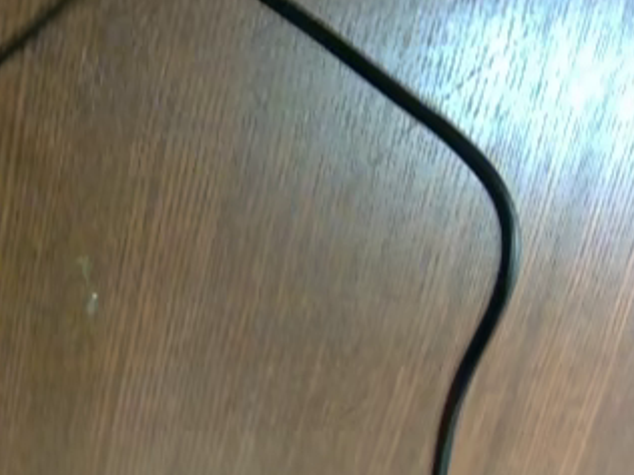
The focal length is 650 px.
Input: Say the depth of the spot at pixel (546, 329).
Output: 282 mm
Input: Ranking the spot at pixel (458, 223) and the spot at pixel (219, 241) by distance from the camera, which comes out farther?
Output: the spot at pixel (458, 223)
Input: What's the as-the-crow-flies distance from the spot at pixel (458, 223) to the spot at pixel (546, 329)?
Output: 65 mm
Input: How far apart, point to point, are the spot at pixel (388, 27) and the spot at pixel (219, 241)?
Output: 92 mm
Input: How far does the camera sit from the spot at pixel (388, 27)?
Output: 229 mm
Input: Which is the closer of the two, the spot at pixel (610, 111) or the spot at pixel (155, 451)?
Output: the spot at pixel (155, 451)
